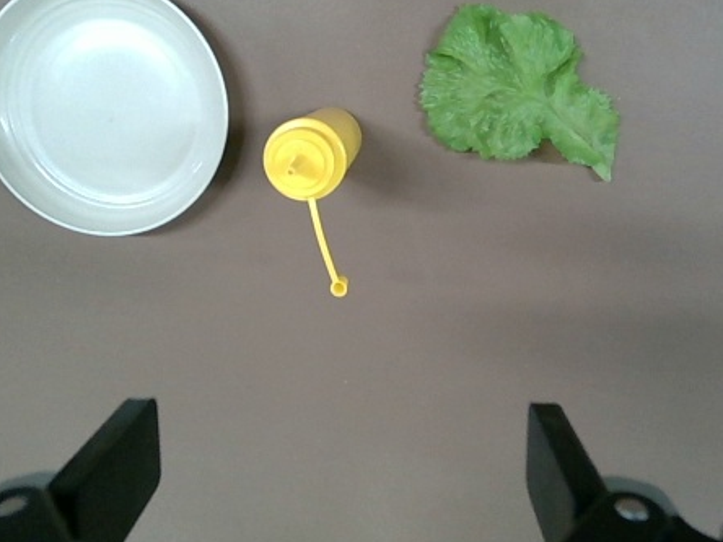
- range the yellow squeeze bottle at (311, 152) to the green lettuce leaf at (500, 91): 19cm.
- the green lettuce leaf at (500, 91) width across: 14cm.
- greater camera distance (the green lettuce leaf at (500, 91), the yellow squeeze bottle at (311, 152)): The green lettuce leaf.
